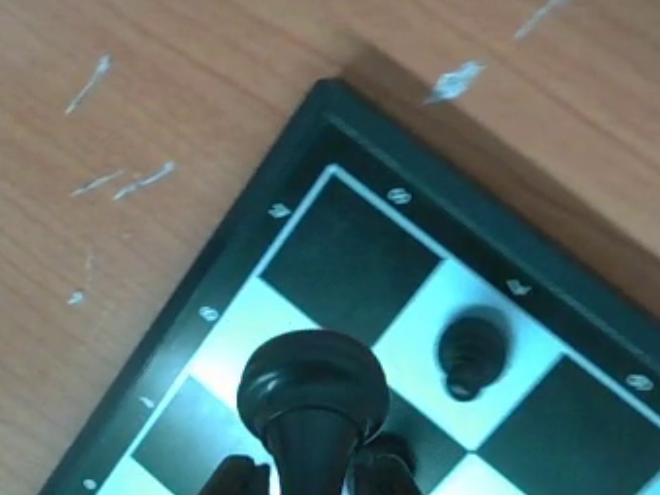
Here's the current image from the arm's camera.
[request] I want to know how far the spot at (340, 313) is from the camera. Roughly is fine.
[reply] 18 cm
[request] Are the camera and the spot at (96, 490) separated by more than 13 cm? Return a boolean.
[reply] true
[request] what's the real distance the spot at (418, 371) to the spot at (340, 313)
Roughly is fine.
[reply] 2 cm
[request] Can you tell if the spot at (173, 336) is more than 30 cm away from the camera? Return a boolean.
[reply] false
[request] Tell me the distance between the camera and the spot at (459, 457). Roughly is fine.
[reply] 17 cm
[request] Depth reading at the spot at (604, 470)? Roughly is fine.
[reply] 16 cm
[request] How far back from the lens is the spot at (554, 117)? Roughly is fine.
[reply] 17 cm
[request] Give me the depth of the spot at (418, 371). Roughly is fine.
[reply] 17 cm
